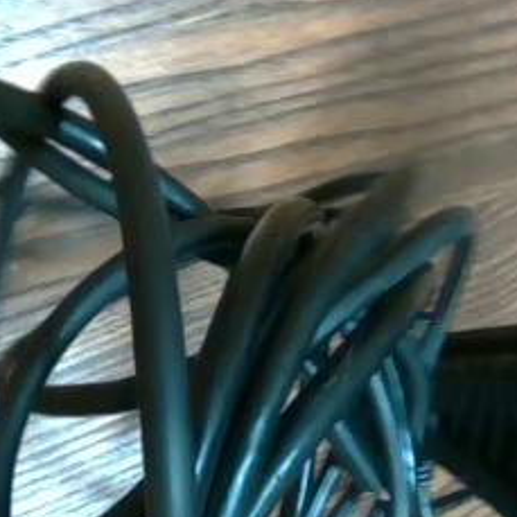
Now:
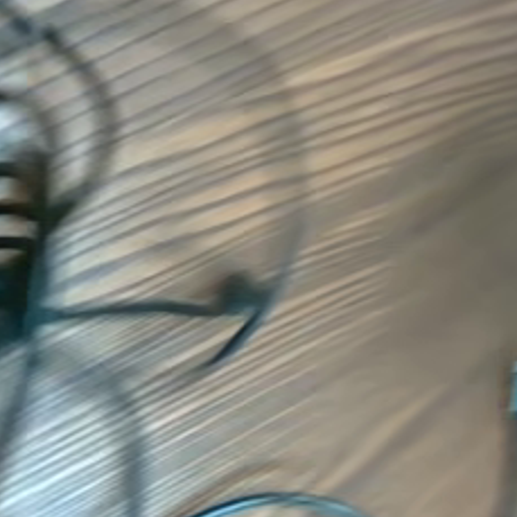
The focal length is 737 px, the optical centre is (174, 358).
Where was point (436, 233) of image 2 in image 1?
out of view
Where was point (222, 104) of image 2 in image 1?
out of view
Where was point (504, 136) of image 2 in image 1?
out of view
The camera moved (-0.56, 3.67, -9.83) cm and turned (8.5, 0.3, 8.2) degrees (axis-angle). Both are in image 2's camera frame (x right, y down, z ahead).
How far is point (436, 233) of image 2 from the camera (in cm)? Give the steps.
Match in image 1: out of view, so can't triangulate
Estimated depth ≈ 35.1 cm
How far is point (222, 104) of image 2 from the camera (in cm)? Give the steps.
Match in image 1: out of view, so can't triangulate
Estimated depth ≈ 29.5 cm
